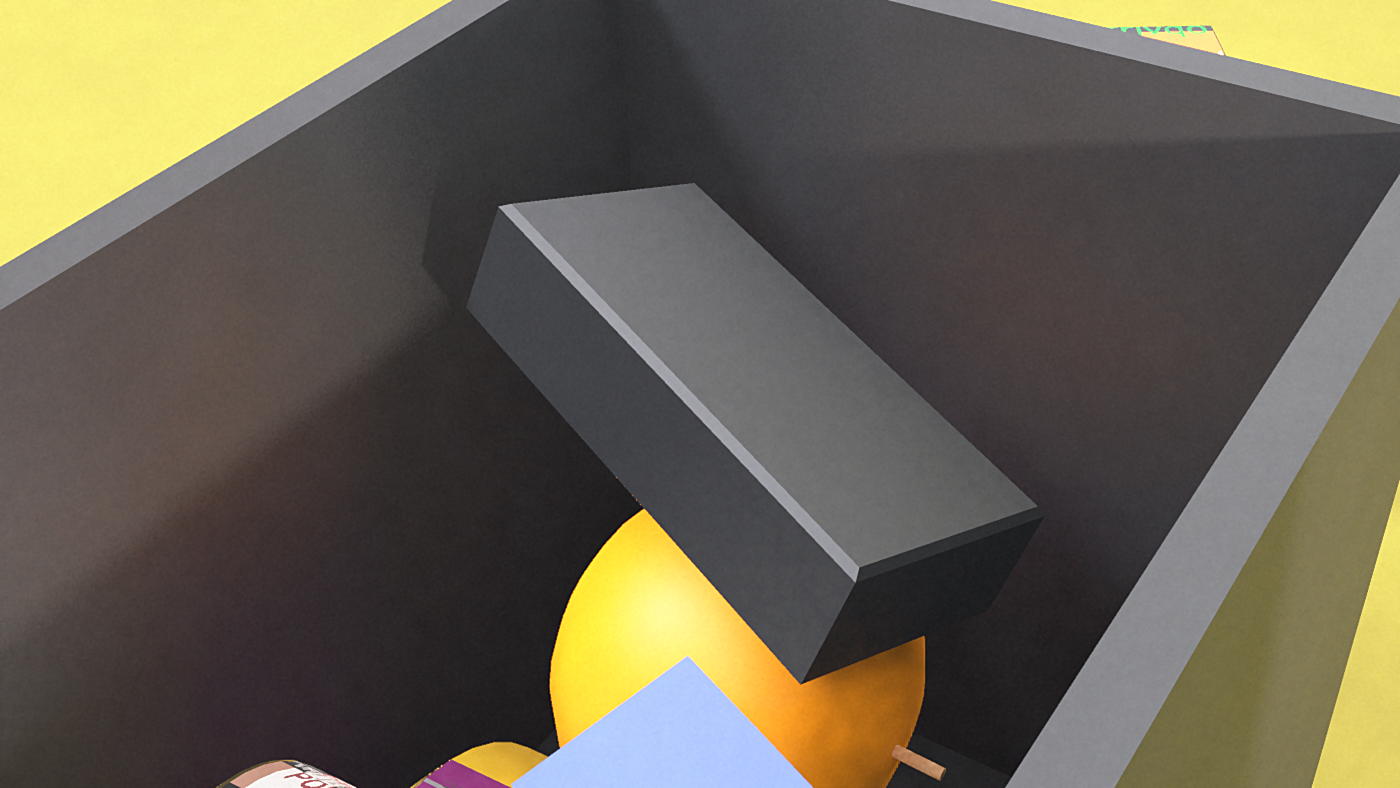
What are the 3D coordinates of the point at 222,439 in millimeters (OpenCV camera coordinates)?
(-92, 9, 335)

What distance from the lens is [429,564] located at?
16.16 inches

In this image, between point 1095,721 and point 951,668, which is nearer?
point 1095,721

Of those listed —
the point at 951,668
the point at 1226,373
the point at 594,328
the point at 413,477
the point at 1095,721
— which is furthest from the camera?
the point at 951,668

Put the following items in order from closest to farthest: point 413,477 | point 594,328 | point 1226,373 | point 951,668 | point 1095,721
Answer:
point 1095,721 → point 594,328 → point 1226,373 → point 413,477 → point 951,668

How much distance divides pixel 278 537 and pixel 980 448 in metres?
0.165

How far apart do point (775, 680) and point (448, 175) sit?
0.434 feet

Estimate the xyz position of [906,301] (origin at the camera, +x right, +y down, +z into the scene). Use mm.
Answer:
(48, -21, 403)

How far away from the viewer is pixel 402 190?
358 mm

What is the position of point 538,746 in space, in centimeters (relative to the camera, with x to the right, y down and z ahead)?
(-4.5, 9.9, 48.7)

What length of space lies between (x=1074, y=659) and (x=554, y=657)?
158 millimetres

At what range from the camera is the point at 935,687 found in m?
0.471

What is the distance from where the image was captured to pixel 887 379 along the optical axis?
1.066ft

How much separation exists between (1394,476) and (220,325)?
0.236 m

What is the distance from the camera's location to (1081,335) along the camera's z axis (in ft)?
1.248

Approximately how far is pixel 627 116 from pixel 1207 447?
156 millimetres

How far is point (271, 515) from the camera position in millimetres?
355

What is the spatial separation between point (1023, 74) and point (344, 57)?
54.4cm

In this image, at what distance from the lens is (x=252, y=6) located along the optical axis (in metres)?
0.882

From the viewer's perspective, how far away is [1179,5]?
0.852 meters

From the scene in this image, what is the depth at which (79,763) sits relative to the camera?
1.084 ft

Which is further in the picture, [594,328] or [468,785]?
[468,785]

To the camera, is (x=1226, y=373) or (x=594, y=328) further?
(x=1226, y=373)
